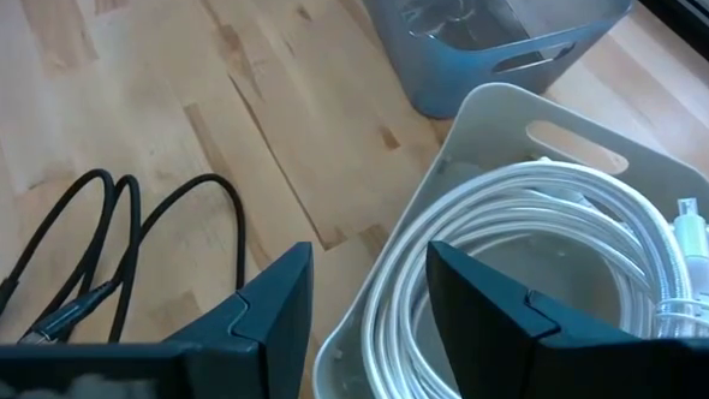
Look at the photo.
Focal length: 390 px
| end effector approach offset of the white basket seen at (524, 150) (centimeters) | 14.3 |
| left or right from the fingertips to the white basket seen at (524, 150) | right |
